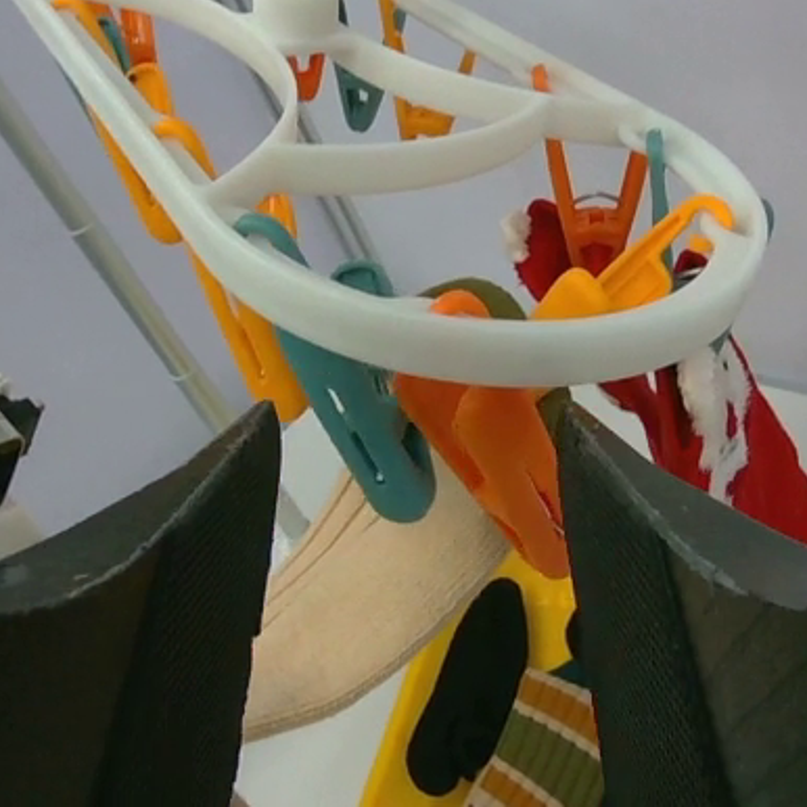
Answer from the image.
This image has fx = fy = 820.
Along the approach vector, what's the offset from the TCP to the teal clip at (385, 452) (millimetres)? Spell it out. Eight millimetres.
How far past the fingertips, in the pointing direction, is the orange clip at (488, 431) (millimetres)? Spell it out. Five millimetres.
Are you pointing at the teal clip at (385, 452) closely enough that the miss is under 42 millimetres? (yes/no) Yes.
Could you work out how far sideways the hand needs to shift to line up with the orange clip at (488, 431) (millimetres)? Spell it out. Right by fourteen millimetres.
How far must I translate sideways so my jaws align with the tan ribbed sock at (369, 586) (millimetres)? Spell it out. Left by thirteen millimetres.
